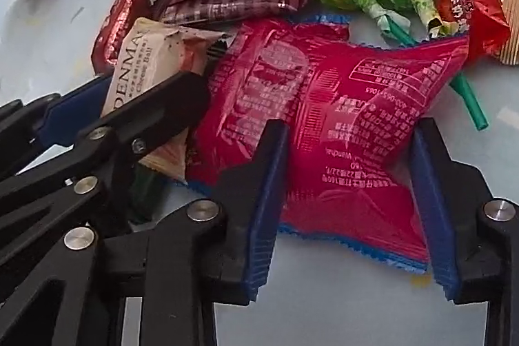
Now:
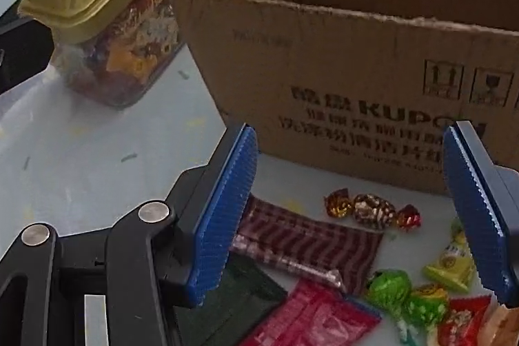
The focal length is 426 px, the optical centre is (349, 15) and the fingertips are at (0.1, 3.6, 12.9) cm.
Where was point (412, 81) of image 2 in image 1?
out of view
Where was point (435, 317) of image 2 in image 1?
out of view
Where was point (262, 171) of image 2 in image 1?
out of view
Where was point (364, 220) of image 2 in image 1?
out of view
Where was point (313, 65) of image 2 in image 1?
out of view
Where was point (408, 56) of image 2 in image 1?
out of view
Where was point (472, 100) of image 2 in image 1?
out of view
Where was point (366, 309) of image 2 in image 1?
[326, 22]
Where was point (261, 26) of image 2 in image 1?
out of view
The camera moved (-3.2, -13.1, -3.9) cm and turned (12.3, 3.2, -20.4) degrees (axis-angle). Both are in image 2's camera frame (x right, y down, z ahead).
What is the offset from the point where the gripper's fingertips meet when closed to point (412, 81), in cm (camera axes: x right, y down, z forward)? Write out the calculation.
Match in image 1: out of view, so can't triangulate
Depth ~ 18.3 cm
Right of the camera = (x - centre x) * depth / focal length = (412 - 349) * 18.3 / 426 = 2.7 cm
Down from the camera = (y - centre y) * depth / focal length = (81 - 15) * 18.3 / 426 = 2.8 cm
From the fingertips = (right, down, depth) - fingertips = (2.7, 2.8, 18.3) - (0.1, 3.6, 12.9) = (2.6, -0.8, 5.4) cm
Would closing now pinch that exact spot? no
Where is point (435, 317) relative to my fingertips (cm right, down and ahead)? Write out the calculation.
Match in image 1: out of view, so can't triangulate
Depth ~ 17.9 cm
Right of the camera ~ 4.6 cm
Down from the camera ~ 15.8 cm
From the fingertips = (right, down, depth) - fingertips = (4.6, 15.8, 17.9) - (0.1, 3.6, 12.9) = (4.5, 12.2, 5.0) cm
Would closing now pinch that exact spot? no
